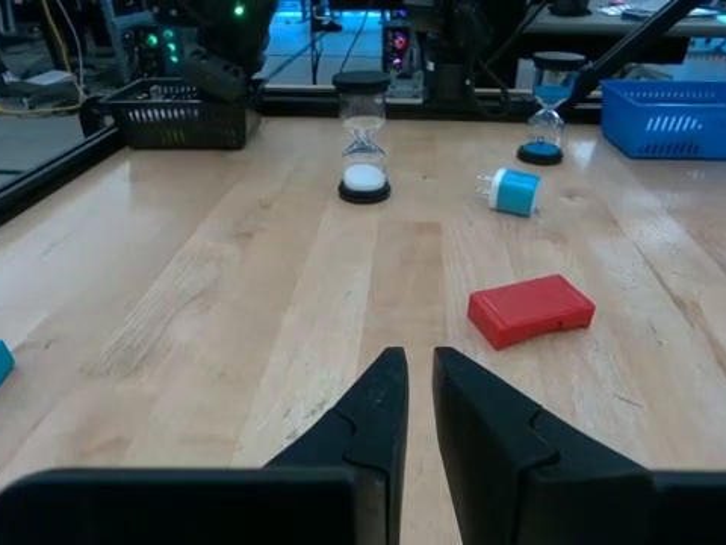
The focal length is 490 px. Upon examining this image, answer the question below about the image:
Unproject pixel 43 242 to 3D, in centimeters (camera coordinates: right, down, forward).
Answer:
(-23.8, -2.2, 36.6)

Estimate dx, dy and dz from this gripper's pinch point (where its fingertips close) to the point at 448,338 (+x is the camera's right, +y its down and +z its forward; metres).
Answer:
(0.035, 0.016, 0.160)

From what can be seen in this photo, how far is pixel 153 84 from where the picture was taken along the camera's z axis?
579 mm

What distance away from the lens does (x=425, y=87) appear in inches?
24.71

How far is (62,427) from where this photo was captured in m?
0.221

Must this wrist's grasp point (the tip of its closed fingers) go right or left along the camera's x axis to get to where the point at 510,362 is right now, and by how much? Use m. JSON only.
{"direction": "right", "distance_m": 0.065}

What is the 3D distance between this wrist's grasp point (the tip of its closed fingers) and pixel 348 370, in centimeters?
14.5

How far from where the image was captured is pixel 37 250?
1.172 ft

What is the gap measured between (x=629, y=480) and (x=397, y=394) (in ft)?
0.149

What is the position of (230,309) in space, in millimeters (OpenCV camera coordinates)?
(-79, 22, 294)

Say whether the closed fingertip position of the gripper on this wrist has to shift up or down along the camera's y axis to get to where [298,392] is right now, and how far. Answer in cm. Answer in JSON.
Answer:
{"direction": "down", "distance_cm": 3.8}

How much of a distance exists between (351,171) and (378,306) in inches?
6.47

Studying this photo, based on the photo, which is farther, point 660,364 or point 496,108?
point 496,108

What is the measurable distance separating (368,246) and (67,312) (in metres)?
0.196

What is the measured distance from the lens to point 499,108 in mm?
604

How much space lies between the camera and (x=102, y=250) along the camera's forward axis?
14.02 inches

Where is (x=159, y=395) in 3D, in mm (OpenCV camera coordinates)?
(-98, 60, 237)

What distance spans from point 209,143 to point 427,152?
23.1 centimetres

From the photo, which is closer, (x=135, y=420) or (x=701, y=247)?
(x=135, y=420)

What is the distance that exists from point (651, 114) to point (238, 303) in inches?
16.87

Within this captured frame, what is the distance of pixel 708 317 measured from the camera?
0.282 m

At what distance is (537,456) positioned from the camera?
6.0 centimetres

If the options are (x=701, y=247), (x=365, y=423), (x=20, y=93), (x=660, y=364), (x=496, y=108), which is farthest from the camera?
(x=20, y=93)

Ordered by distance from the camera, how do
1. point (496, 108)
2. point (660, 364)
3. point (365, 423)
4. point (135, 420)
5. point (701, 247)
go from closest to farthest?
1. point (365, 423)
2. point (135, 420)
3. point (660, 364)
4. point (701, 247)
5. point (496, 108)

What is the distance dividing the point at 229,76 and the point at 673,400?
42.6 centimetres

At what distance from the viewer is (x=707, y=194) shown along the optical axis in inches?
16.67

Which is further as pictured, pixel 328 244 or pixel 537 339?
pixel 328 244
